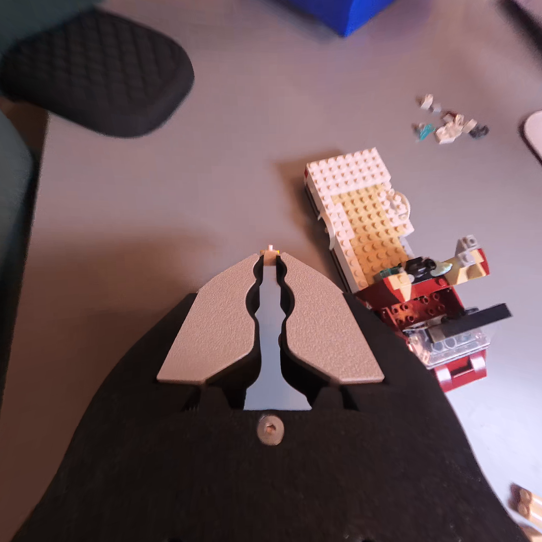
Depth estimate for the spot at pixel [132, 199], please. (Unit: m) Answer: 0.202
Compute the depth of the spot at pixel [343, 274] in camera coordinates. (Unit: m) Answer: 0.183
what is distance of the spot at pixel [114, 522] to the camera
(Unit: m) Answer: 0.038
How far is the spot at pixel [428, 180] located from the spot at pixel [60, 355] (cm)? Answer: 34.2
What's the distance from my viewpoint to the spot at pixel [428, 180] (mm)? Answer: 218
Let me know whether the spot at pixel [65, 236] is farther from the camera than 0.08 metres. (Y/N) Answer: Y
